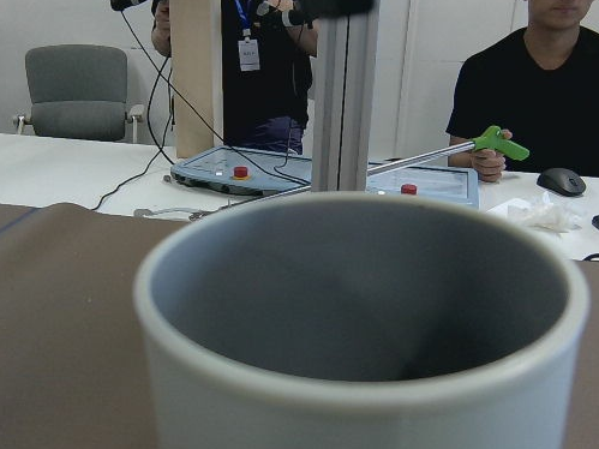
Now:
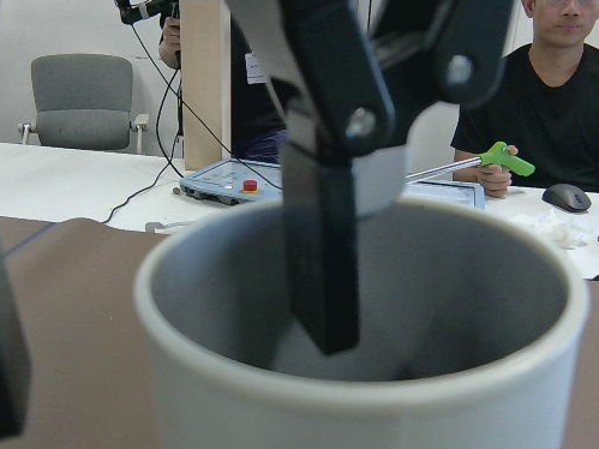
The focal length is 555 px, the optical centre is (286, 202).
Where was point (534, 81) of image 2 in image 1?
[530, 64]
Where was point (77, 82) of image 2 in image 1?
[71, 73]
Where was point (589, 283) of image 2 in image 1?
[579, 263]
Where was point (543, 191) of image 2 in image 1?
[537, 176]
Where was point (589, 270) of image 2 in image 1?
[581, 251]
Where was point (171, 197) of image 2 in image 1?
[161, 185]
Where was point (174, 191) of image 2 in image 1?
[165, 179]
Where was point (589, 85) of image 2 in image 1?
[585, 68]
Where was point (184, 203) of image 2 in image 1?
[174, 190]
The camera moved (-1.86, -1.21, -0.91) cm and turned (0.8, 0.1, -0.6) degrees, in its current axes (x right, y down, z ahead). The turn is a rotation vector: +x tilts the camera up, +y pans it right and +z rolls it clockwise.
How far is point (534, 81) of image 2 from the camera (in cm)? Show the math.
In image 1: (530, 64)
Lens distortion: small
Corrected for the turn = (530, 64) rotated by (-0.8, -0.1, 0.6) degrees = (529, 75)
Disparity in y = 75 - 81 = -6 px, too small to triangulate
Estimated depth ≈ 144.9 cm
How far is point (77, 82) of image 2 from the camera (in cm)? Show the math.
In image 1: (71, 73)
Lens distortion: small
Corrected for the turn = (71, 73) rotated by (-0.8, -0.1, 0.6) degrees = (72, 79)
Disparity in x = 72 - 77 = -5 px, too small to triangulate
Estimated depth ≈ 247.9 cm
